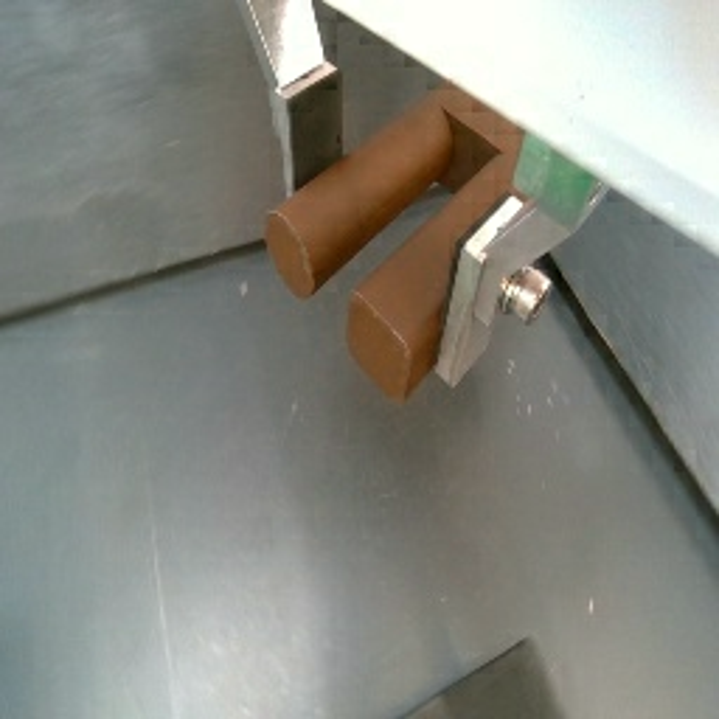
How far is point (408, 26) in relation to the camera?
0.258ft

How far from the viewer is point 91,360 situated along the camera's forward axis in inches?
9.44

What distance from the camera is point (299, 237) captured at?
0.142 meters

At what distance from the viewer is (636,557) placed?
20.6 cm

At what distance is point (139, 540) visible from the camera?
0.200 meters

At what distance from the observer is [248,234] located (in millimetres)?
270

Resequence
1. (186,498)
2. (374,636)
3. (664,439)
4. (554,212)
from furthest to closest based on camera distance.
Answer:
(664,439)
(186,498)
(374,636)
(554,212)

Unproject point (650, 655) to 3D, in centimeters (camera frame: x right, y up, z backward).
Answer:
(12.9, -9.5, -18.8)

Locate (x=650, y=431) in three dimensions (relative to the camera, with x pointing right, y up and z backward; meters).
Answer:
(0.161, -0.028, -0.234)

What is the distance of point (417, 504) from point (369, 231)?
0.105 meters

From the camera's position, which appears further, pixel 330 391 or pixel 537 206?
pixel 330 391

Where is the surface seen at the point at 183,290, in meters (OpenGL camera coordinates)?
(-0.100, 0.032, -0.263)

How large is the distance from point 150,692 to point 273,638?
5.0cm

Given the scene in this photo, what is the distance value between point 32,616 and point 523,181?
22.5 centimetres

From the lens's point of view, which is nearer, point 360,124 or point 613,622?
point 613,622

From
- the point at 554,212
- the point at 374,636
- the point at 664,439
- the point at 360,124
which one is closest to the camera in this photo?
the point at 554,212

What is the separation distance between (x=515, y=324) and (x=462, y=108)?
0.117 meters

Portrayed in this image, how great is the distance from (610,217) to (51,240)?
318 mm

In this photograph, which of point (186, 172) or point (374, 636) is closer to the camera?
point (374, 636)

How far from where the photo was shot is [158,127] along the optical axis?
24.7 cm

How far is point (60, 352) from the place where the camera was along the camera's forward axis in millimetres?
241

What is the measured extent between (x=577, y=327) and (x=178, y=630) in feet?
0.805

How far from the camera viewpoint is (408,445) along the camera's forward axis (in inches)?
8.91
